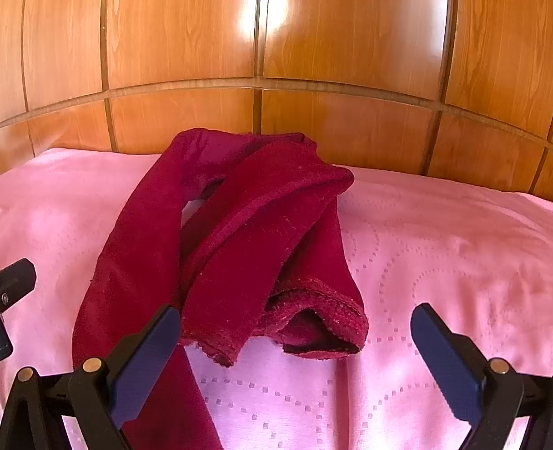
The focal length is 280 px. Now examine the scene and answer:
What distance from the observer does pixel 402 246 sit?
297mm

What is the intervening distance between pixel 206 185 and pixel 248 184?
111mm

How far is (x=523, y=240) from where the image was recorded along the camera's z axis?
0.325m

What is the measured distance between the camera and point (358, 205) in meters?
0.385

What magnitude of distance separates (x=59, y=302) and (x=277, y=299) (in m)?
0.239

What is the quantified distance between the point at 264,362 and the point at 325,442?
0.248 feet

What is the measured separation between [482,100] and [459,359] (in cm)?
63.9

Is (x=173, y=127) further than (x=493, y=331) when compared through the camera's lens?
Yes

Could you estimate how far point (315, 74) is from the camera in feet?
1.596

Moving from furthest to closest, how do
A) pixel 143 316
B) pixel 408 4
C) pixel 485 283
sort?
1. pixel 408 4
2. pixel 485 283
3. pixel 143 316

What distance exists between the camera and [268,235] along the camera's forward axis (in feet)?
0.675

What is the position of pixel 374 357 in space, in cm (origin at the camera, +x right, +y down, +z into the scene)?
(7.4, 10.2, 18.7)

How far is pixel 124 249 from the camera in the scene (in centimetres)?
21.4

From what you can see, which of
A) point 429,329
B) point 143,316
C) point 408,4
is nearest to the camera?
point 429,329

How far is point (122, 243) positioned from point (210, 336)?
14.0cm

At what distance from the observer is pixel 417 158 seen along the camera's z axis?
55.6cm

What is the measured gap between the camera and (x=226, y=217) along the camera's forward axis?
21.6 cm

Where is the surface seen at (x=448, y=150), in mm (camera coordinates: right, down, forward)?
(388, -171, 532)

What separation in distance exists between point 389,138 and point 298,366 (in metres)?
0.509

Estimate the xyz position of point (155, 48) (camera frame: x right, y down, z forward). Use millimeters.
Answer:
(-270, -381, 477)

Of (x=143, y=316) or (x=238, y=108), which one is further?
(x=238, y=108)

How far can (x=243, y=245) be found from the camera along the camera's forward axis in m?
0.195

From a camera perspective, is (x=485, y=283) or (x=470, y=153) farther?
(x=470, y=153)
